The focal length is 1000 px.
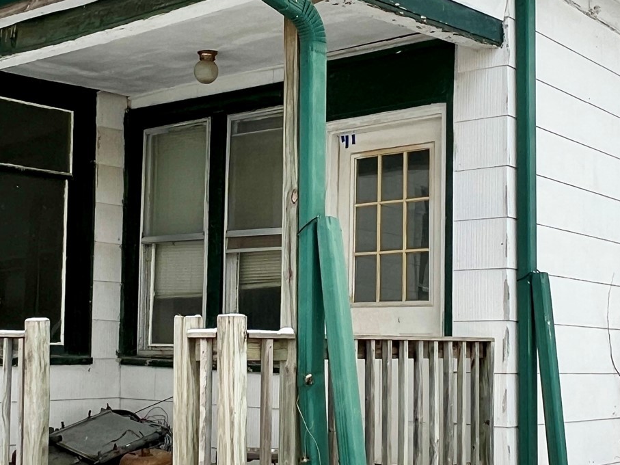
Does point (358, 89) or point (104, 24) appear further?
point (358, 89)

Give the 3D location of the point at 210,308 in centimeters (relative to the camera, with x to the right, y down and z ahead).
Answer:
(-62, 47, 615)

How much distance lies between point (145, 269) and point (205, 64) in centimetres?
172

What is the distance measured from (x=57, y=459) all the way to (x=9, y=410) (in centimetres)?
165

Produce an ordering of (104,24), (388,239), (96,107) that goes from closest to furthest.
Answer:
(104,24) → (388,239) → (96,107)

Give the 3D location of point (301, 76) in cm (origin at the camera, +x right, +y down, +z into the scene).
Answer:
(-3, -60, 384)

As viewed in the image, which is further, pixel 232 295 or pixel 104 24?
pixel 232 295

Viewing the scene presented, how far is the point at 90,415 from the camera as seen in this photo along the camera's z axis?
20.7ft

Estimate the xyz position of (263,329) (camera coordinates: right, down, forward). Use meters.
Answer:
(-0.29, 0.59, 6.11)

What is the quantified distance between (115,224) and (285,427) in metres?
3.20

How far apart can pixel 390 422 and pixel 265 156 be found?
7.81ft

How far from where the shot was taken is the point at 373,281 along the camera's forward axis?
548cm

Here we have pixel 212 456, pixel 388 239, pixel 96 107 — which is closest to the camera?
pixel 212 456

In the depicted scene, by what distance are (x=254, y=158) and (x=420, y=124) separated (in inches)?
49.9

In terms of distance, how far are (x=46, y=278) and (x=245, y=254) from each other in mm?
1264

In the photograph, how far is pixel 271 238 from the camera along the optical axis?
5964mm

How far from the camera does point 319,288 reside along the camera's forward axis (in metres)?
3.78

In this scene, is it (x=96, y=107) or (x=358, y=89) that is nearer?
(x=358, y=89)

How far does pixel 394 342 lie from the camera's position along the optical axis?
4453 mm

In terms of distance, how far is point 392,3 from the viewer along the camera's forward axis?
13.9 ft

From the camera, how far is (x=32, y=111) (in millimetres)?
6134

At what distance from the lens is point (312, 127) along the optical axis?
3.80m

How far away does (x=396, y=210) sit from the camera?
5385mm
